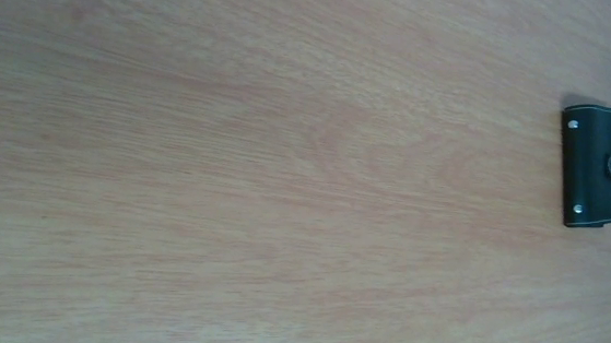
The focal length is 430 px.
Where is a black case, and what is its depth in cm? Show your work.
Pixel: (591, 128)
Edges: (593, 105), (595, 226)
Span in the image = √((595 - 593)² + (226 - 105)²) = 121 px
True span ≈ 10.5 cm
Depth = focal length · true span / span in the image = 430 · 10.5 / 121 = 37.3 cm
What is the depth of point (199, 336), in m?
0.208
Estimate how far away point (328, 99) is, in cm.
24.6
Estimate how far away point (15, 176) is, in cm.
16.9
